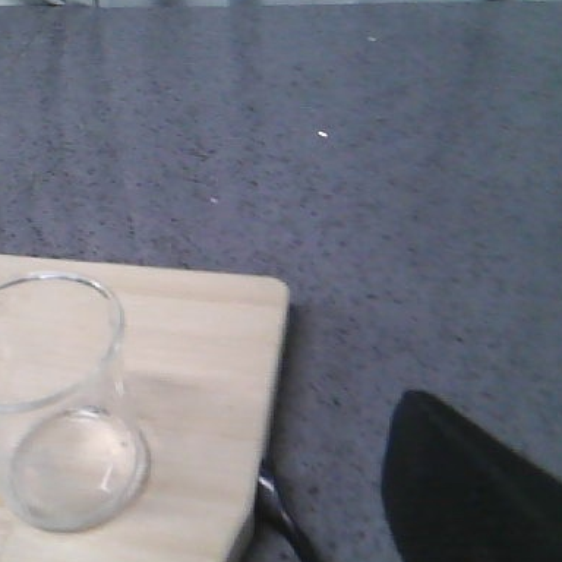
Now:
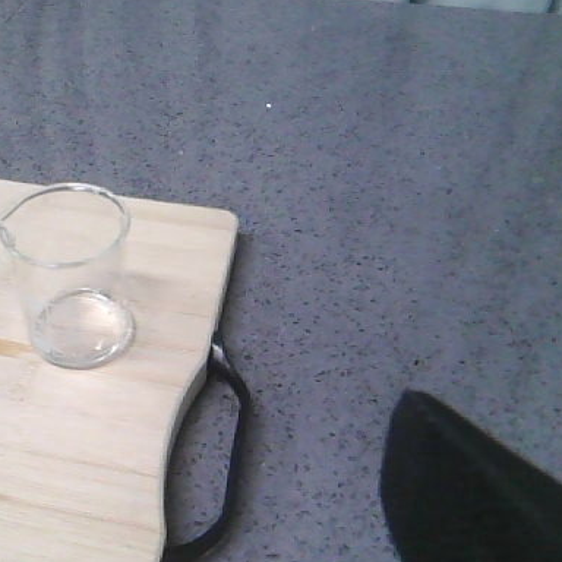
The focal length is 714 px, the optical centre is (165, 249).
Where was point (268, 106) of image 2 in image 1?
[322, 134]
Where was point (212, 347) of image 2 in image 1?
[261, 485]
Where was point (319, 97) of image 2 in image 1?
[385, 119]
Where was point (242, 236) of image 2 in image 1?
[295, 309]
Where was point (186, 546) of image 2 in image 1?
out of view
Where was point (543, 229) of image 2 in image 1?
out of view
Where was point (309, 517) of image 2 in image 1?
out of view
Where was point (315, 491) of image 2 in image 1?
out of view
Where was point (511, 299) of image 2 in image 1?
out of view
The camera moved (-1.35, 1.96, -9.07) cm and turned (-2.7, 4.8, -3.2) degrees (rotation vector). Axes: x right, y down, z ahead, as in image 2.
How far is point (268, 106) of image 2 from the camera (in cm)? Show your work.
In image 1: (322, 134)
Lens distortion: small
Corrected for the turn = (322, 134) rotated by (2.7, -4.8, 3.2) degrees = (268, 108)
Shift in y = 108 - 106 = 2 px, too small to triangulate
Depth by eye ≈ 48.7 cm
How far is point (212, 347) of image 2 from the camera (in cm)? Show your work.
In image 1: (261, 485)
Lens distortion: small
Corrected for the turn = (261, 485) rotated by (2.7, -4.8, 3.2) degrees = (188, 450)
Shift in y = 450 - 347 = 103 px
Pixels from centre = 450 - 249 = 201 px
Depth = (focal length * move down - pixels from centre * move ahead) / shift = (714 * 1.96 - 201 * (-9.07)) / 103 = (1399.44 - (-1823.07)) / 103 = 3222.51 / 103 = 31.3 cm
